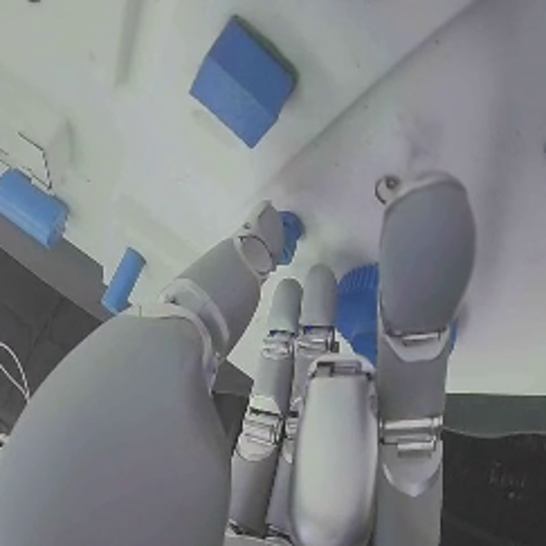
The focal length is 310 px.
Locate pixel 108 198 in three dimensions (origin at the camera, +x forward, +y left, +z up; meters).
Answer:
(0.183, 0.106, 0.044)

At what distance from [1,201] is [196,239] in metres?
0.177

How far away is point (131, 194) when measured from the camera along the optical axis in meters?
0.167

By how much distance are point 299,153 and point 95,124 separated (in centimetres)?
10.2

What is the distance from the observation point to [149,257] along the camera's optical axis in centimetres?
20.8

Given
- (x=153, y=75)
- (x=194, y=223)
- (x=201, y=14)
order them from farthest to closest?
(x=194, y=223) → (x=153, y=75) → (x=201, y=14)

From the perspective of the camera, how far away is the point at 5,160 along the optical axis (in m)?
0.162

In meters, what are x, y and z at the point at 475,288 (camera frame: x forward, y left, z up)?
(0.112, -0.082, -0.001)

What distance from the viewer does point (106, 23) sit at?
0.278ft

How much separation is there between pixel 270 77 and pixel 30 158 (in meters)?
0.154

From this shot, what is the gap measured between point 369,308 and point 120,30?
0.124 m

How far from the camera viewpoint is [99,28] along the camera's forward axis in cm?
8.7

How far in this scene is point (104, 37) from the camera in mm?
89

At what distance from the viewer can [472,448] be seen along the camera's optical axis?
57.4cm

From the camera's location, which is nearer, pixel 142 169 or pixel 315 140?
pixel 315 140

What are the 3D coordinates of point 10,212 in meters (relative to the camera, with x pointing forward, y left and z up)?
(0.190, 0.209, 0.053)

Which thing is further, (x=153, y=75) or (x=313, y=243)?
(x=313, y=243)

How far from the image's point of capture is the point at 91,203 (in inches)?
7.80

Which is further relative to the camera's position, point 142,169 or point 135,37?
point 142,169

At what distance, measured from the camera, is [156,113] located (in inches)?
4.46

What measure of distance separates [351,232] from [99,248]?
234 mm

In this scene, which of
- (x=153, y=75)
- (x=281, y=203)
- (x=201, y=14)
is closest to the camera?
(x=201, y=14)

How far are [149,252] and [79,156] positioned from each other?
0.237 ft
